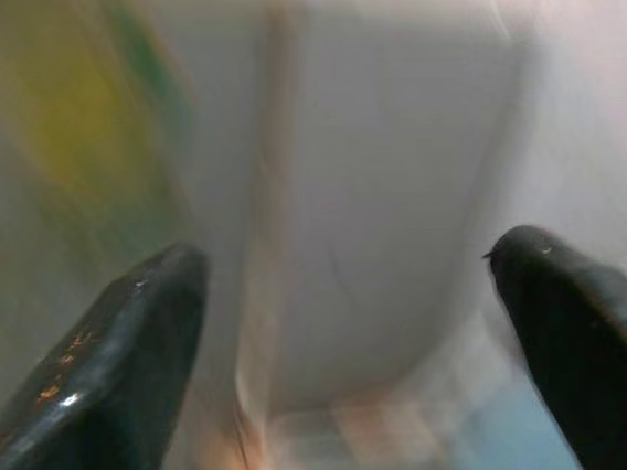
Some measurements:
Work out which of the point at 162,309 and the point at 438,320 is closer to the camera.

The point at 162,309.

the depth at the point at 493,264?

Approx. 10.4 cm.

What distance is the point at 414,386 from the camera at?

Approx. 87.8 cm.

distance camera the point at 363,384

Approx. 85.2 cm.

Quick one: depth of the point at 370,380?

Approx. 85.2 cm.

